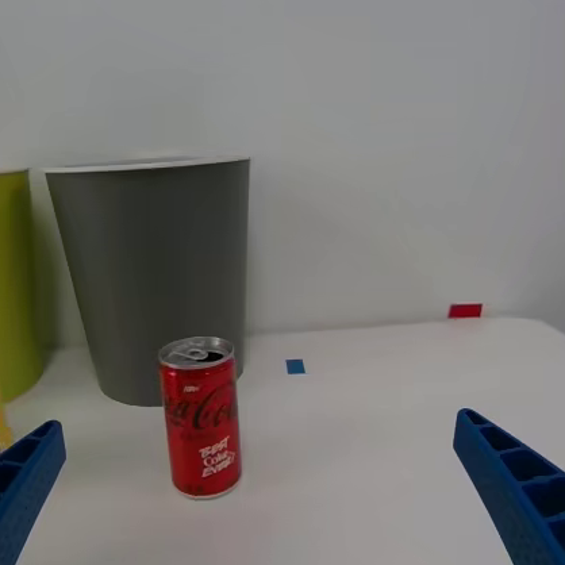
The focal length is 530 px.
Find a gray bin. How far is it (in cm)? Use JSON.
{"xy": [152, 276], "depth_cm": 47.3}
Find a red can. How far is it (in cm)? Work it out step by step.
Pixel: (200, 416)
Edges: (195, 337), (204, 497)
Size in pixels = √((204 - 195)² + (497 - 337)²) = 160 px
Real size ≈ 11.4 cm
Distance from the camera = focal length × real size / size in pixels = 530 × 11.4 / 160 = 37.8 cm
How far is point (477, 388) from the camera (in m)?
0.52
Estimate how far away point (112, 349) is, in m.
0.51
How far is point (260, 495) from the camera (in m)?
0.38
